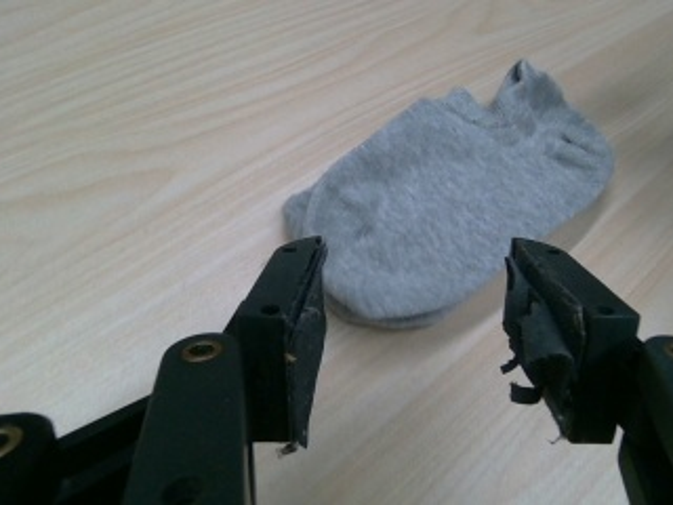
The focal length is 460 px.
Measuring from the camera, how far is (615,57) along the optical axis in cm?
27.6

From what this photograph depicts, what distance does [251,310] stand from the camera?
0.252ft

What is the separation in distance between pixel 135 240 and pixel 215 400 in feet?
0.428

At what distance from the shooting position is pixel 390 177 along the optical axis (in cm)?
18.2

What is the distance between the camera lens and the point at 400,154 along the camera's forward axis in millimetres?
184

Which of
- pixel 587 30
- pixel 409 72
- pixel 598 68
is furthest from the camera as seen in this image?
pixel 587 30

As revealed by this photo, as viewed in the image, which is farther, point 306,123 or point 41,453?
point 306,123

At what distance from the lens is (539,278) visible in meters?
0.086

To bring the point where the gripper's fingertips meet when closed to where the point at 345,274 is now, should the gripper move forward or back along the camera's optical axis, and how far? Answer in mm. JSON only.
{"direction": "forward", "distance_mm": 50}

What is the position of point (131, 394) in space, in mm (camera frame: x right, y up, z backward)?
(-63, -44, -147)

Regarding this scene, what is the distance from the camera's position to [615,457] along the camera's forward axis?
14.4 centimetres

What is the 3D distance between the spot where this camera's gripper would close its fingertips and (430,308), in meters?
0.050

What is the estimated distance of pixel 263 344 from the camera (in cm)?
7.5

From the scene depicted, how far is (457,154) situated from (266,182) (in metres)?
0.082

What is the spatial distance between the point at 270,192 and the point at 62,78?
0.376 ft

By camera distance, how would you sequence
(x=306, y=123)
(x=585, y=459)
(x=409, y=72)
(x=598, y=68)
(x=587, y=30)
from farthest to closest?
(x=587, y=30) → (x=598, y=68) → (x=409, y=72) → (x=306, y=123) → (x=585, y=459)

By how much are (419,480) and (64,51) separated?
0.806 feet

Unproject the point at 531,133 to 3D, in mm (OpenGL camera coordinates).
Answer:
(92, 56, -208)

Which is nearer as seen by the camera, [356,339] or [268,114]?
[356,339]

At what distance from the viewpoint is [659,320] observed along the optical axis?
0.175 metres

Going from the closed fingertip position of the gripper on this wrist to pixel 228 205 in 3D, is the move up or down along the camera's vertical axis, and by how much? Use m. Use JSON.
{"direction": "up", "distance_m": 0.027}

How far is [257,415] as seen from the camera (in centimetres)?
7.7

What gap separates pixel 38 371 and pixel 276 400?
0.110 meters

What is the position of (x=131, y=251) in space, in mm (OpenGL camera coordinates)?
(-74, 0, -174)

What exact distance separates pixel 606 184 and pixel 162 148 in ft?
0.644

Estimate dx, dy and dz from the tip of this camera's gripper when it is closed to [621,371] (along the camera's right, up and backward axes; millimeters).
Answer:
(25, -11, 44)

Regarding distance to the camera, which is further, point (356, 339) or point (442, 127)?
point (442, 127)
